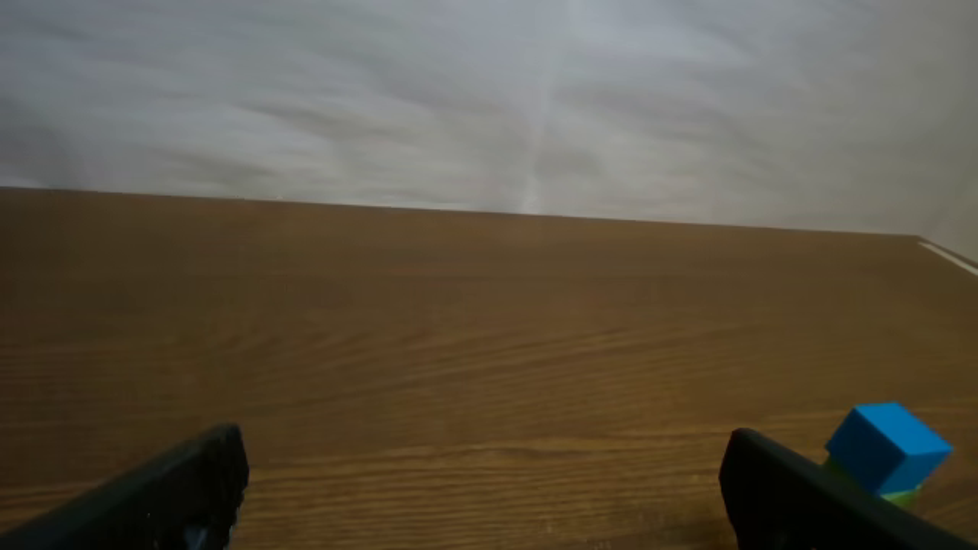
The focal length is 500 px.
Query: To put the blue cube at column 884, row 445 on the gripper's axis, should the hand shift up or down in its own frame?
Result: Go down.
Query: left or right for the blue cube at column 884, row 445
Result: My answer: right.
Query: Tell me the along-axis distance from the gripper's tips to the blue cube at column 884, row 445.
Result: About 10.9 centimetres along the axis.
